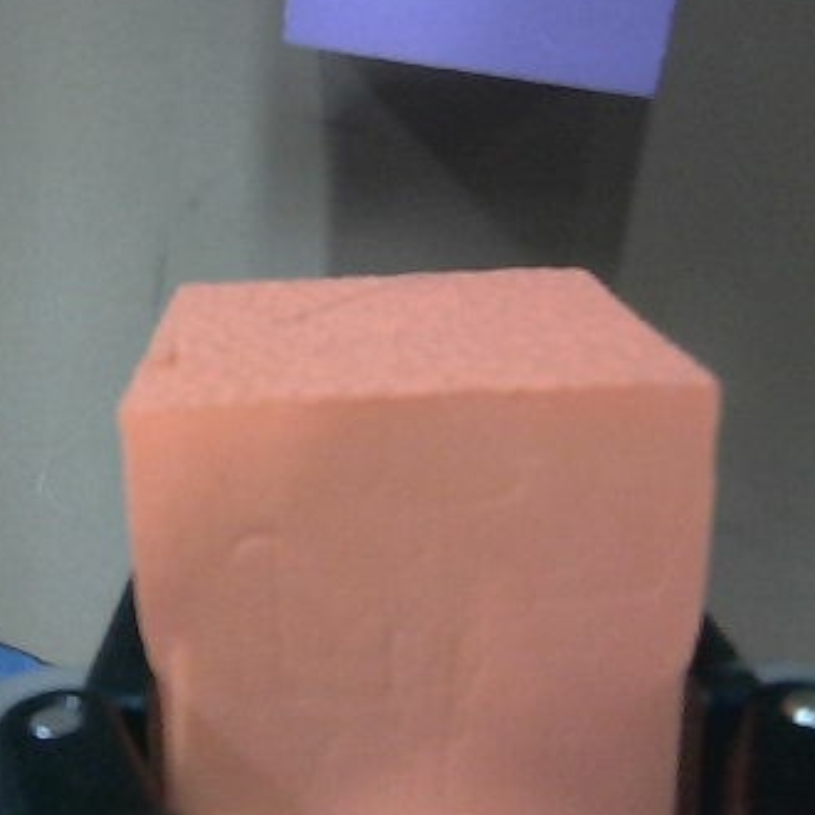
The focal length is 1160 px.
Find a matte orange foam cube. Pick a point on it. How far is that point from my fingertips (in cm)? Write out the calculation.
Where the fingertips would meet: at (401, 597), depth ≈ 15.9 cm
Matte orange foam cube: at (423, 492), depth ≈ 11.3 cm
Forward = object depth − fingertip depth = 11.3 − 15.9 = -4.6 cm
Right of the fingertips ≈ -0.1 cm
Down from the fingertips ≈ -2.1 cm
Distance = √(forward² + right² + down²) = √((-4.6)² + (-0.1)² + (-2.1)²) = 5.1 cm
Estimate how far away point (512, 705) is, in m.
0.12
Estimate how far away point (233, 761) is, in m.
0.10
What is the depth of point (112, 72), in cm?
25.4
